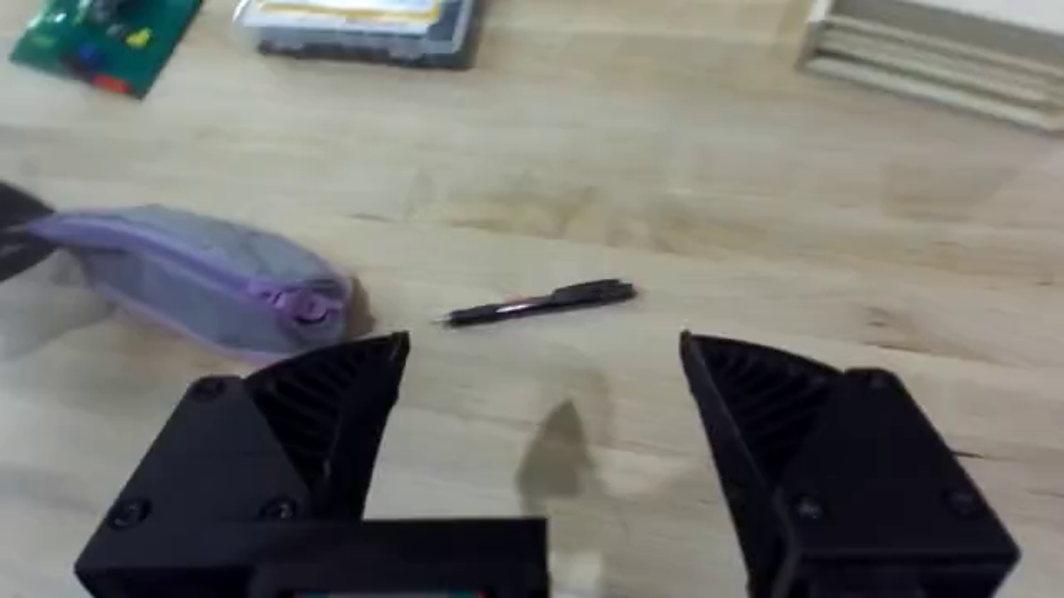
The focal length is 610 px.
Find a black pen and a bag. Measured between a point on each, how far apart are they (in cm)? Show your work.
Black pen: at (607, 291), depth ≈ 41.1 cm
Bag: at (205, 273), depth ≈ 37.5 cm
Offset across the image ≈ 25.2 cm
Depth offset = 41.1 - 37.5 = 3.6 cm
Straight-line distance = √(offset across the image² + depth offset²) = √(25.2² + 3.6²) = 25.5 cm
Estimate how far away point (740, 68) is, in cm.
46.0
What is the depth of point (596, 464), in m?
0.386
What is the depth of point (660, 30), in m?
0.481
